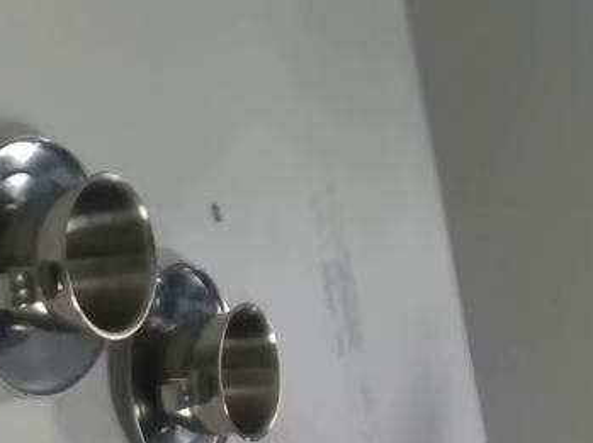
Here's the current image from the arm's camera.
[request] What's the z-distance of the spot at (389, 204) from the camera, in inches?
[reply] 32.2 in
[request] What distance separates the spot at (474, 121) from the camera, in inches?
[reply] 59.8 in
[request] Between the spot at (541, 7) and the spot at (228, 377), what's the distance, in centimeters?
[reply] 111.1 cm
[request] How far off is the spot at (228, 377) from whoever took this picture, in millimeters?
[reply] 476 mm
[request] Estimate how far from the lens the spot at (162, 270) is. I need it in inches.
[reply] 18.8 in
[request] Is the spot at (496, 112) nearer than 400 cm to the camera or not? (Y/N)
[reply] Y
